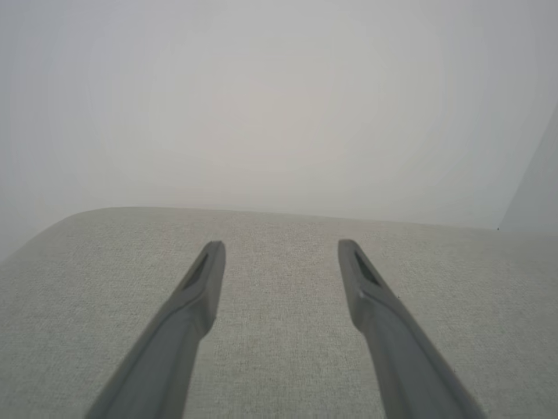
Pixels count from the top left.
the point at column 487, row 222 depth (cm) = 75.8
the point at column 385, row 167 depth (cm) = 68.1
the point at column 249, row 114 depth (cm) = 61.6
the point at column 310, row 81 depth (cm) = 58.6
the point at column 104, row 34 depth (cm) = 52.8
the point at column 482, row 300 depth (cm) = 31.7
